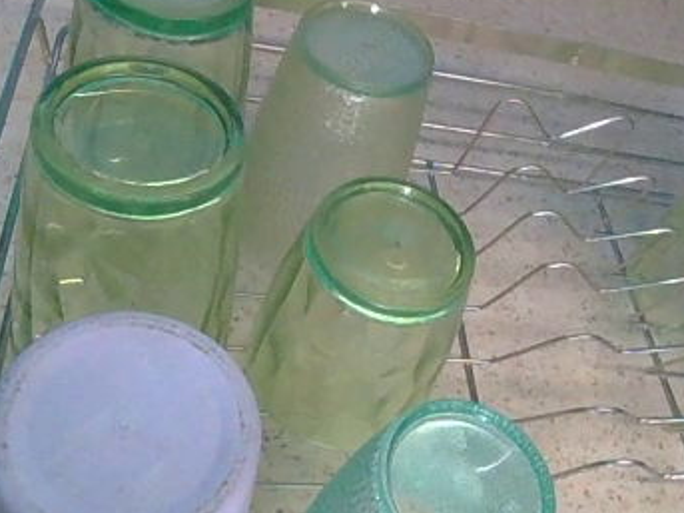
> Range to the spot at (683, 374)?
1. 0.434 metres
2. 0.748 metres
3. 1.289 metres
1
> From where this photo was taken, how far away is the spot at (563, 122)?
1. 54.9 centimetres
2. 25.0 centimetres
1
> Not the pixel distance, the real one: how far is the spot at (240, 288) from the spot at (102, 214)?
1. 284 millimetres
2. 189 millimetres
2
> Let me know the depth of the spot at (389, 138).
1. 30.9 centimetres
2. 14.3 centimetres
1
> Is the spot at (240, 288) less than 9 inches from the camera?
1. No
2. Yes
1
